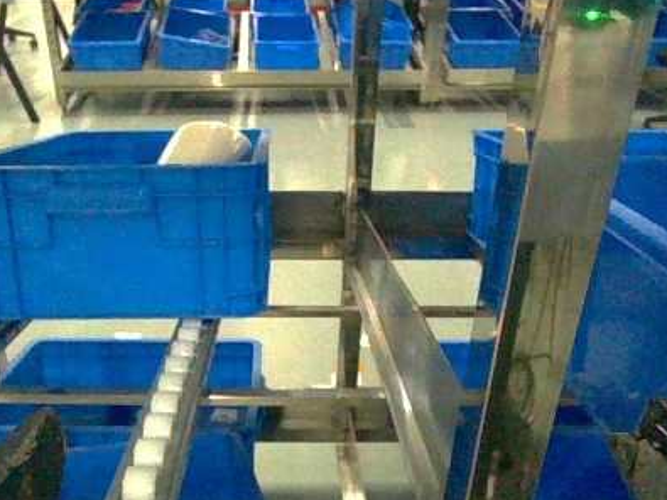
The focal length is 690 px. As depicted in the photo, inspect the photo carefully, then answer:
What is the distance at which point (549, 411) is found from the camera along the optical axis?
13.70 inches

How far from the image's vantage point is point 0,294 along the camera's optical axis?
67.4 cm

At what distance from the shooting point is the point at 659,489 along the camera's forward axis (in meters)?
0.097

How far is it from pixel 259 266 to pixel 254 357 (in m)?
0.491

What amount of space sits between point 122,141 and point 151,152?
5.0 centimetres

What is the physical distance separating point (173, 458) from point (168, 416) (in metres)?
0.045

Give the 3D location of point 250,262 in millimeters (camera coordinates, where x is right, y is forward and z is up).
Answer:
(-85, 693, -13)

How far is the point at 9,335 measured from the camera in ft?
2.416

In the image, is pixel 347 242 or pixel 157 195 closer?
pixel 157 195

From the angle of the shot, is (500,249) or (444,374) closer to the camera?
(500,249)

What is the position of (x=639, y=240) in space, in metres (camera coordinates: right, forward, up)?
(0.189, 0.436, 0.005)

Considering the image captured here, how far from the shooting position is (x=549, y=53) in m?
0.265

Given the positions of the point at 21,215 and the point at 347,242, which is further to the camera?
the point at 347,242

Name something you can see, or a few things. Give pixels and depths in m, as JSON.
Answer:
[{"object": "blue crate", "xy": [117, 222], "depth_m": 0.661}]

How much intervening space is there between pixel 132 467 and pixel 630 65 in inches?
15.40

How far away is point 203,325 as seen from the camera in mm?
719

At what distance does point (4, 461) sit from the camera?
80mm

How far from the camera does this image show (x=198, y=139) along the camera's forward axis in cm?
94.9
